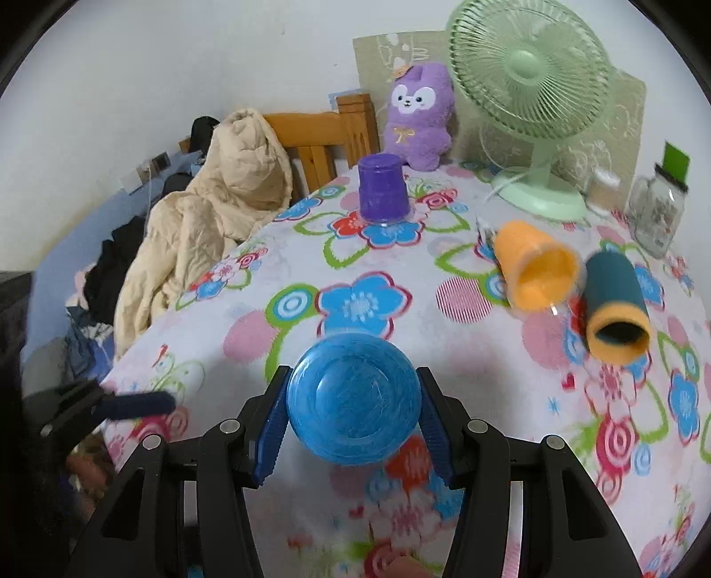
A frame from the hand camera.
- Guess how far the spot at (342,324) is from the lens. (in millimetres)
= 236
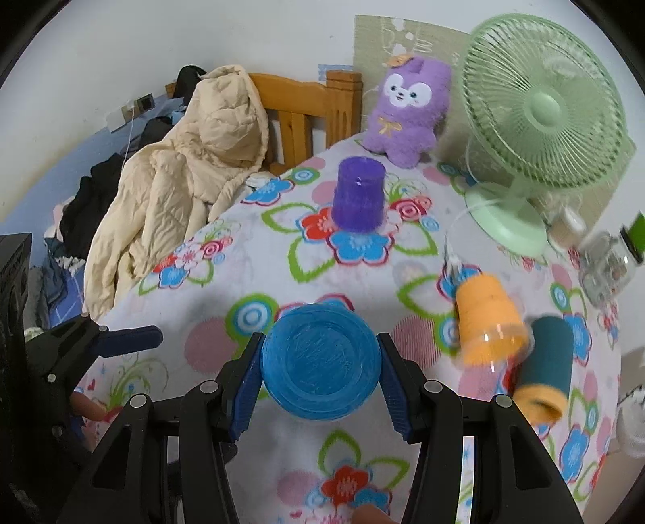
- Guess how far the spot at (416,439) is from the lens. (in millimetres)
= 62
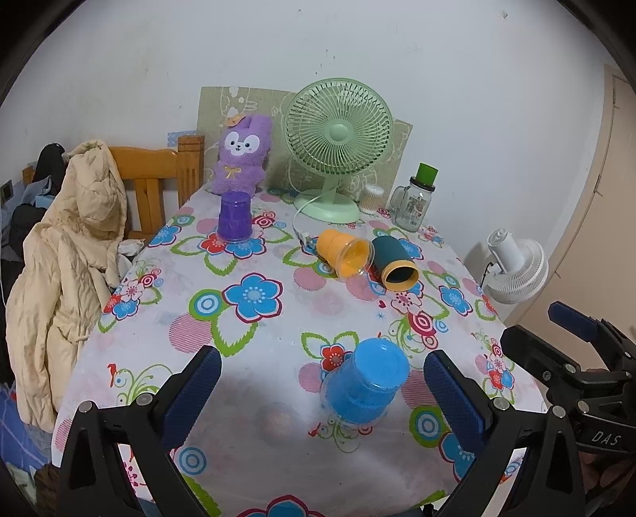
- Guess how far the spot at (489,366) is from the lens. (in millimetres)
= 309
